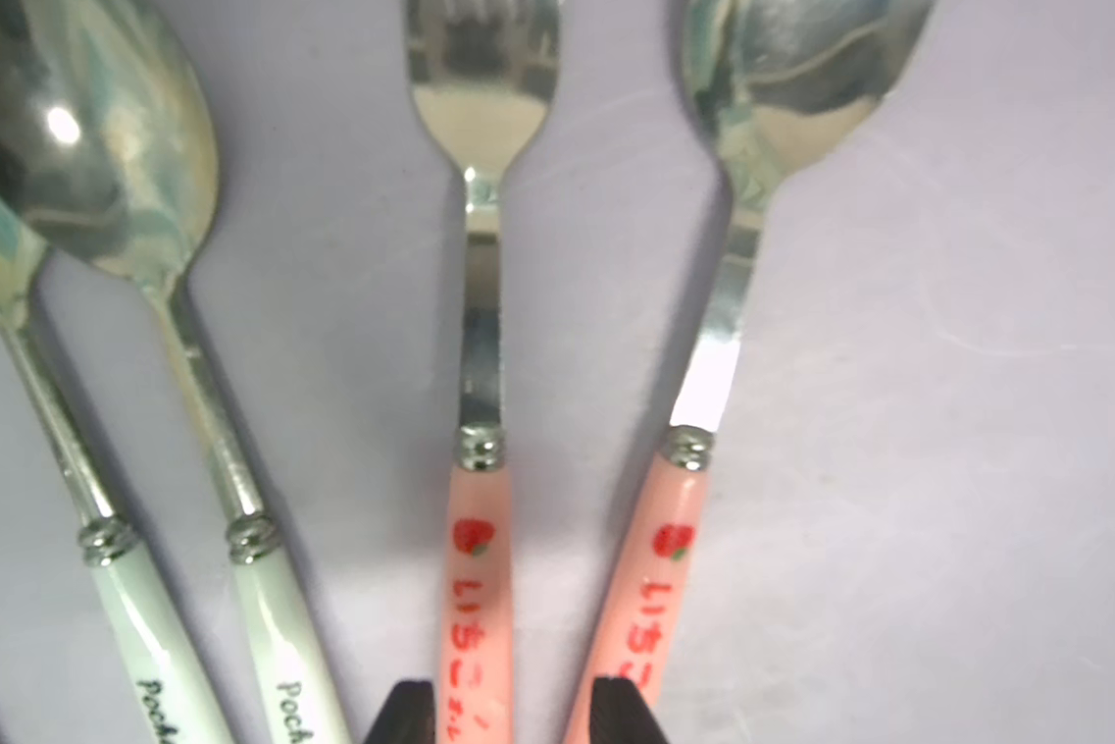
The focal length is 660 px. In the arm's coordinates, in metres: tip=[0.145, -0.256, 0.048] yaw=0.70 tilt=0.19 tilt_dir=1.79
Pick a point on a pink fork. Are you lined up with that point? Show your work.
Pink fork: at (481, 256)
Spot straight below the gripper: (498, 589)
Error right in the image ~ -0.002 m
Error up in the image ~ 0.055 m
Image right, in the arm's axes = (cos(yaw), sin(yaw)) = (cos(0.70), sin(0.70)) = (0.765, 0.644)
Image up, in the arm's axes = (-sin(yaw), cos(yaw)) = (-0.644, 0.765)
Move = error right * image right + error up * image up = -0.002 * (0.765, 0.644) + 0.055 * (-0.644, 0.765) = (-0.037, 0.041) m
New position = tip + move = (0.145, -0.256) + (-0.037, 0.041) = (0.108, -0.215) m
Length of the move = sqrt((-0.037)**2 + 0.041**2) = 0.055 m
Lined up (within 0.02 m)? 0.055 >= 0.02, so no
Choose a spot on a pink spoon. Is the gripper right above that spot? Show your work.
Pink spoon: at (734, 296)
Spot straight below the gripper: (498, 589)
Error right in the image ~ 0.042 m
Error up in the image ~ 0.048 m
Image right, in the arm's axes = (cos(yaw), sin(yaw)) = (cos(0.70), sin(0.70)) = (0.765, 0.644)
Image up, in the arm's axes = (-sin(yaw), cos(yaw)) = (-0.644, 0.765)
Move = error right * image right + error up * image up = 0.042 * (0.765, 0.644) + 0.048 * (-0.644, 0.765) = (0.001, 0.064) m
New position = tip + move = (0.145, -0.256) + (0.001, 0.064) = (0.146, -0.192) m
Length of the move = sqrt(0.001**2 + 0.064**2) = 0.064 m
Lined up (within 0.02 m)? 0.064 >= 0.02, so no
